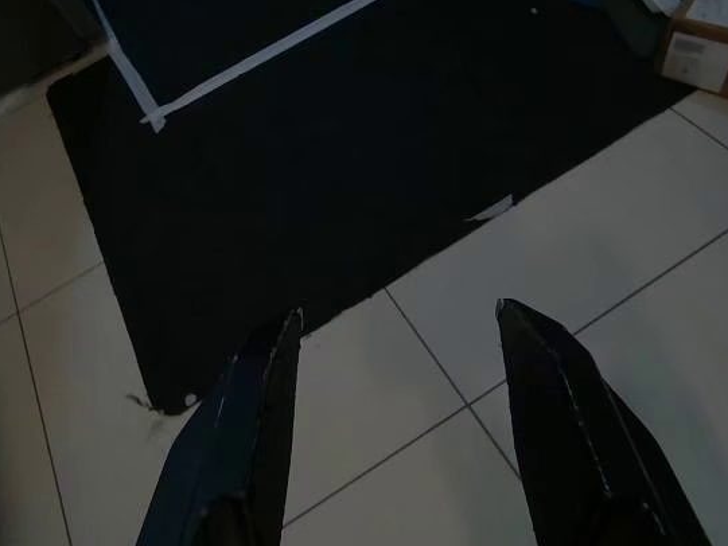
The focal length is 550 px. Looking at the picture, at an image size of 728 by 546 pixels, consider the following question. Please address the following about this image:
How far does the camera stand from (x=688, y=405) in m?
0.69

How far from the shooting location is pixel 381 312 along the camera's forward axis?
2.702 feet

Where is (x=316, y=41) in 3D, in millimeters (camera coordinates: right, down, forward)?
(-97, -482, 1136)

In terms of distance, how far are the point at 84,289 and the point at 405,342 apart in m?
0.57

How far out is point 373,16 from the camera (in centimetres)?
113.7

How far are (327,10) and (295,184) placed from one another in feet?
1.53

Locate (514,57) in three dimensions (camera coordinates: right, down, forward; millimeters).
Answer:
(278, -397, 1008)

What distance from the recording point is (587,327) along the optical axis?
2.485ft

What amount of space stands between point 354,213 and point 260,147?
0.25 meters

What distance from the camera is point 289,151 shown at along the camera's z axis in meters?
1.00

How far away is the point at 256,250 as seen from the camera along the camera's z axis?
3.009ft

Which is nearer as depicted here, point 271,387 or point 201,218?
point 271,387

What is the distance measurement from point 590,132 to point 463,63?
0.894 ft

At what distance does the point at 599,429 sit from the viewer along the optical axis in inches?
2.95

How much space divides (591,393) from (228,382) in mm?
53

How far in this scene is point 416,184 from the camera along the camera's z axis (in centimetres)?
91.8

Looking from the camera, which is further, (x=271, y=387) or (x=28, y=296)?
(x=28, y=296)

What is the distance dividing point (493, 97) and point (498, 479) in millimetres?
636

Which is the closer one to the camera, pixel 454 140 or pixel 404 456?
pixel 404 456

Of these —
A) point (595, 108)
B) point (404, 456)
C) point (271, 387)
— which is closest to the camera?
point (271, 387)

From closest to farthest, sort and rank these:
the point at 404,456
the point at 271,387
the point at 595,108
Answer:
the point at 271,387 < the point at 404,456 < the point at 595,108

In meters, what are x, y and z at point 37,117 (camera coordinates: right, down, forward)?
(-0.715, -0.340, 1.193)

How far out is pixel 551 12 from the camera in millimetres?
1044
